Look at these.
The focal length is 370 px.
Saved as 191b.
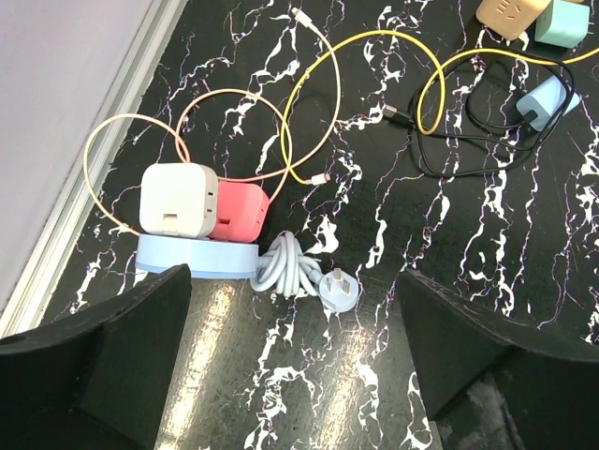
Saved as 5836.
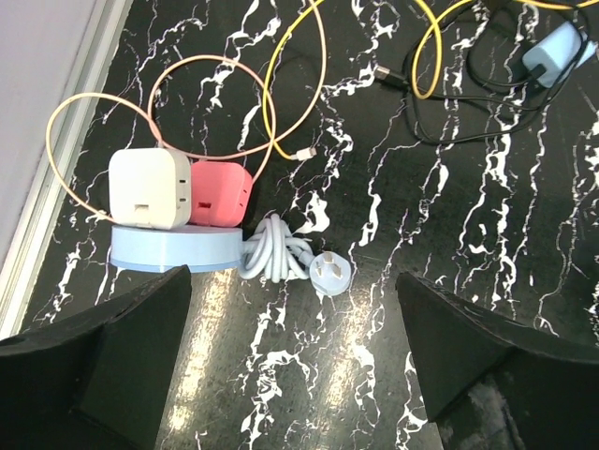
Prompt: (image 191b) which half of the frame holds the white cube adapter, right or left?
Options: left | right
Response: left

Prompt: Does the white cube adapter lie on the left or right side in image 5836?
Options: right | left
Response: left

